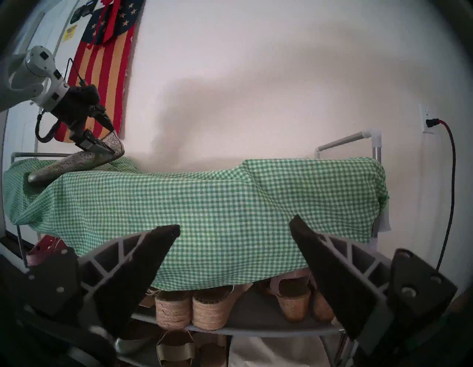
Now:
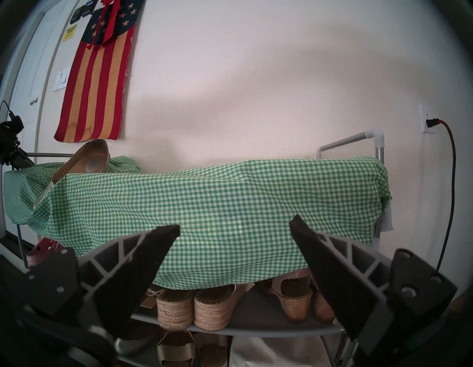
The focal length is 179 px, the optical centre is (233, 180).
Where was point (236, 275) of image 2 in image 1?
[235, 276]
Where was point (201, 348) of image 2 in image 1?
[200, 347]
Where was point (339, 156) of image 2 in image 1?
[337, 156]
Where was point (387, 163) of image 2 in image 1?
[384, 163]
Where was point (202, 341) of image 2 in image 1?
[201, 340]
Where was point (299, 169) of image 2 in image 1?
[297, 169]
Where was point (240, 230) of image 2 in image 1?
[239, 232]
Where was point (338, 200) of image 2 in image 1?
[335, 200]
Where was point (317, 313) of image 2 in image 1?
[316, 313]
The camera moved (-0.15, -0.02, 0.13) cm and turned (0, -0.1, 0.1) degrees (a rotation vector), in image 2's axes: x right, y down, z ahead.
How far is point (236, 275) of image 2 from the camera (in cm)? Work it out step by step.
Match in image 1: (235, 276)
Lens distortion: small
Corrected for the turn = (235, 276) rotated by (0, 0.1, -0.1) degrees = (235, 276)
Shift in x = 235 - 236 = -1 px, too small to triangulate
Depth ≈ 23.9 cm
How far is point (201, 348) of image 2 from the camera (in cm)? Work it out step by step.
Match in image 1: (200, 347)
Lens distortion: too large to triangulate
Depth ≈ 36.0 cm
